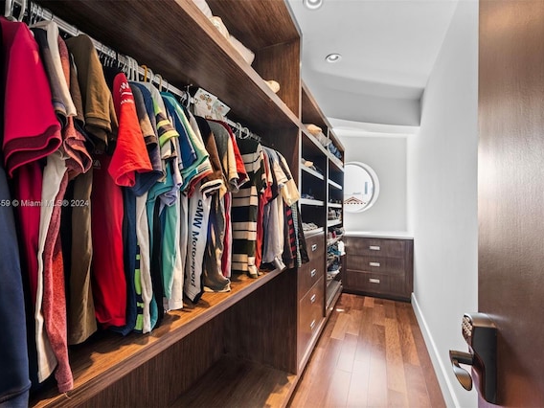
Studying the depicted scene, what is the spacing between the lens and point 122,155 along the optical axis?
533mm

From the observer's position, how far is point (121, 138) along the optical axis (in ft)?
1.77

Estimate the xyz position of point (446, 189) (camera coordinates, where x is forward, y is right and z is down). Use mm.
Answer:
(1617, 1140, -96)

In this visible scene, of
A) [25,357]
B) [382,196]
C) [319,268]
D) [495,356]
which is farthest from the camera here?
[382,196]

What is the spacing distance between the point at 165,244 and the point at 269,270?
2.27 feet

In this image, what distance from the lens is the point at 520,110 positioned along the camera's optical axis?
412 mm

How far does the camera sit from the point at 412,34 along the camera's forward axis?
1.74m

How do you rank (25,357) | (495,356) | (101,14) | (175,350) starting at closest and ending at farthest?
(25,357), (495,356), (101,14), (175,350)

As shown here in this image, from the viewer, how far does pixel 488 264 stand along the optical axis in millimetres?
511

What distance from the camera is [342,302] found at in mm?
3157

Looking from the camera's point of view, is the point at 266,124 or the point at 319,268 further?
the point at 319,268

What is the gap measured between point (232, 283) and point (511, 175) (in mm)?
941

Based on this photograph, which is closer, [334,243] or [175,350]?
[175,350]

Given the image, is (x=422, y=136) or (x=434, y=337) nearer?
(x=434, y=337)

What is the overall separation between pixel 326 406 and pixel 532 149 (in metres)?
1.70

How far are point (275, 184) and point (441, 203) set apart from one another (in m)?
1.30

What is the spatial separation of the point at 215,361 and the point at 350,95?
8.74ft

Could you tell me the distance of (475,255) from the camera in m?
1.14

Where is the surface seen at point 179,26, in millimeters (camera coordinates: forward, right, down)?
(701, -261, -500)

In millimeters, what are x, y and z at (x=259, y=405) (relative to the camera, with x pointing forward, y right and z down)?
(1309, -68, 1062)

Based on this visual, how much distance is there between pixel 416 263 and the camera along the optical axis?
113 inches

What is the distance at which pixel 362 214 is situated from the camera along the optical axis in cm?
405

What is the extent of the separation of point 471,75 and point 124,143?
5.07 ft
